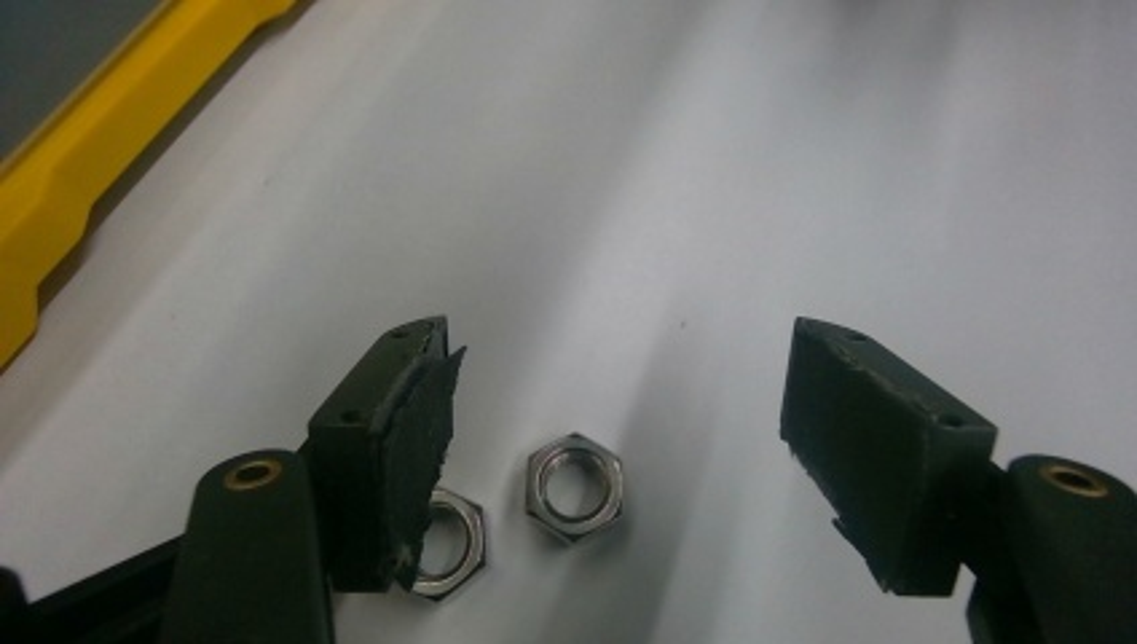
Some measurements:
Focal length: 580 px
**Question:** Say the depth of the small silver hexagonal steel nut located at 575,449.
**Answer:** approx. 126 millimetres

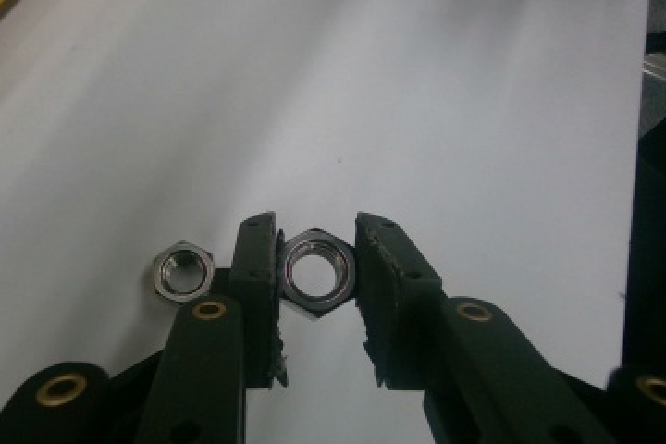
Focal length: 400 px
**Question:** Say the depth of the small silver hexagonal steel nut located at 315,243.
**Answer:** approx. 93 millimetres

